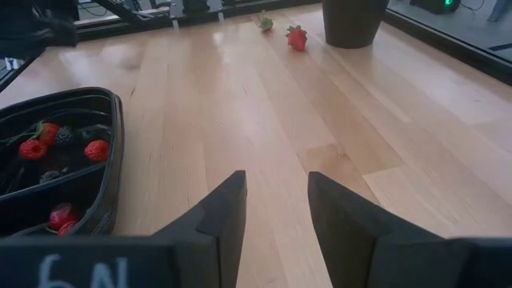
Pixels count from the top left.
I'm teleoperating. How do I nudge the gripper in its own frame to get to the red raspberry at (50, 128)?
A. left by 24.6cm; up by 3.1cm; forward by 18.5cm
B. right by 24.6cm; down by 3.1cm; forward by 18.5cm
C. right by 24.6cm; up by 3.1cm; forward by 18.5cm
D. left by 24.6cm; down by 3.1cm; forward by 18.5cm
D.
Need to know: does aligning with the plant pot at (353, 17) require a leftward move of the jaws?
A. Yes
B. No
B.
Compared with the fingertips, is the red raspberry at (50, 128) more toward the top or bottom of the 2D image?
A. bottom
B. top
B.
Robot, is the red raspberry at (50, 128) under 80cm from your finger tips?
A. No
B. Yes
B.
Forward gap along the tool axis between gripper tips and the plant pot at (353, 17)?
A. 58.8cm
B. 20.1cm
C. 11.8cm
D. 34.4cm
D.
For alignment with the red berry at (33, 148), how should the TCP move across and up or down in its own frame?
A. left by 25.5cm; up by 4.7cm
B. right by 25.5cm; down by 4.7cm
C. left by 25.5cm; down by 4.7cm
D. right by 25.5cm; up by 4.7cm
C.
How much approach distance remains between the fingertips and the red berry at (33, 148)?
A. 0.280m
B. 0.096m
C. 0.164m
C.
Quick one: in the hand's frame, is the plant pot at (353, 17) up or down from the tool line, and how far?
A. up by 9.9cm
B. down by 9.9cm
A.
